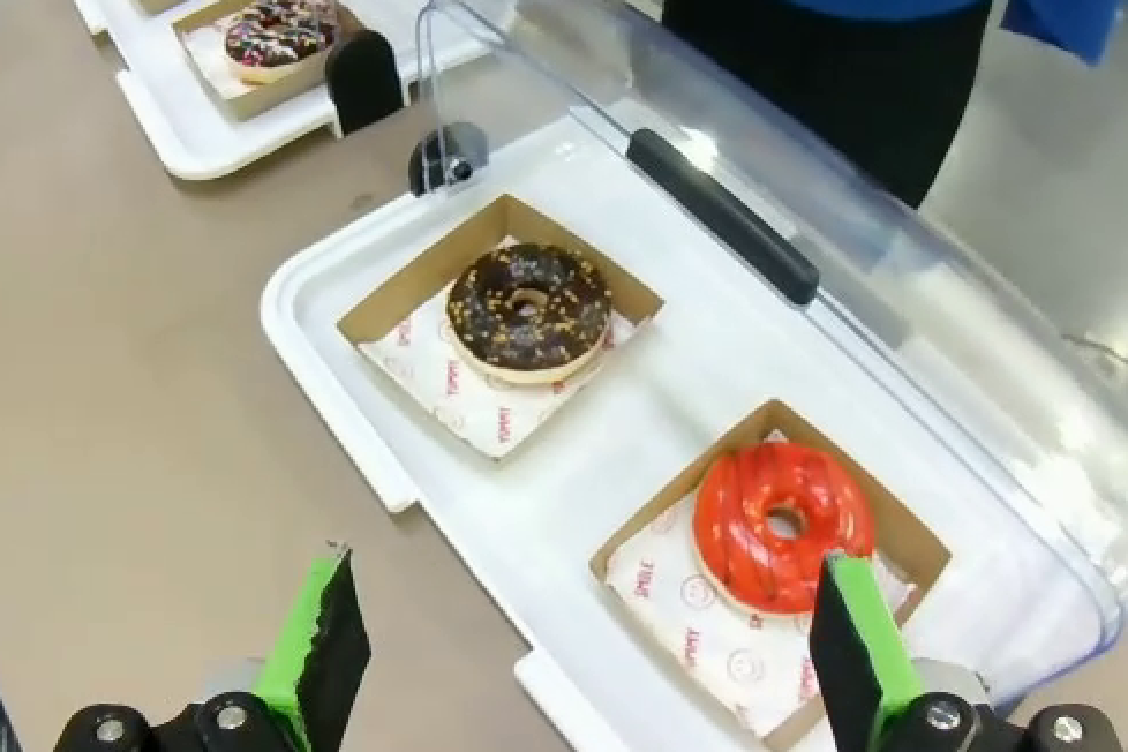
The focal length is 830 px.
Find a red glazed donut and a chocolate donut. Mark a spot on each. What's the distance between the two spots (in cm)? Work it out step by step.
Red glazed donut: pixel (762, 487), depth ≈ 40.3 cm
Chocolate donut: pixel (531, 305), depth ≈ 47.8 cm
Difference in the image plane ≈ 15.1 cm
Depth difference = 47.8 − 40.3 = 7.5 cm
Straight-line distance = √(difference in the image plane² + depth difference²) = √(15.1² + 7.5²) = 16.9 cm
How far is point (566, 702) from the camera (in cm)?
36.1
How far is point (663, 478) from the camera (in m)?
0.447
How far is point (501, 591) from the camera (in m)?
0.395
